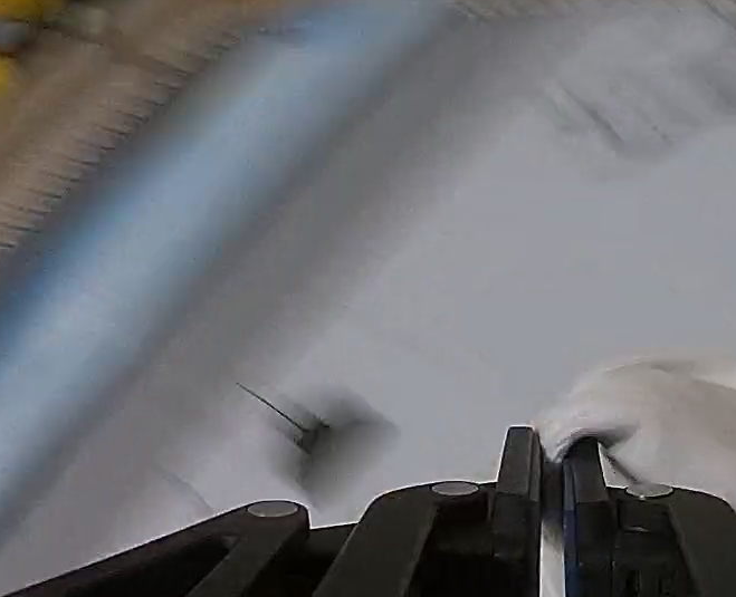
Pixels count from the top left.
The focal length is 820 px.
the depth at the surface at [118, 493]? Report lengths in inches. 19.9 inches
Work out which of the surface at [433, 112] and the surface at [265, 6] is closer to the camera. The surface at [433, 112]
Estimate the distance from the camera to the surface at [288, 453]. Report lengths in inches. 16.8 inches
How much further from the lens than the surface at [313, 254] is the surface at [357, 64]? Report lengths in inches. 6.9 inches
How far is it from the surface at [357, 64] over to the surface at [103, 23]? Report lengths in inches. 23.7 inches
